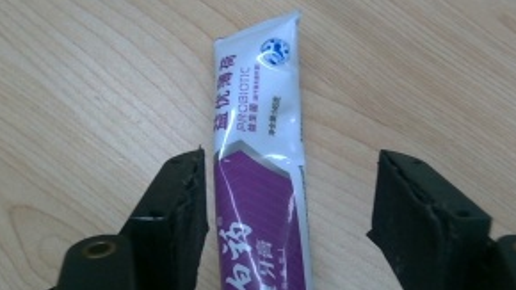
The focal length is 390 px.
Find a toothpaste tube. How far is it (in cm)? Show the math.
Location: (260, 205)
Opposite edges: (215, 194), (304, 190)
Span in pixels = √((304 - 215)² + (194 - 190)²) = 89 px
Real span ≈ 3.5 cm
Depth = focal length · real span / span in pixels = 390 · 3.5 / 89 = 15.3 cm
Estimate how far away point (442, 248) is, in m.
0.070
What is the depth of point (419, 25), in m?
0.198
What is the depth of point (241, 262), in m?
0.135
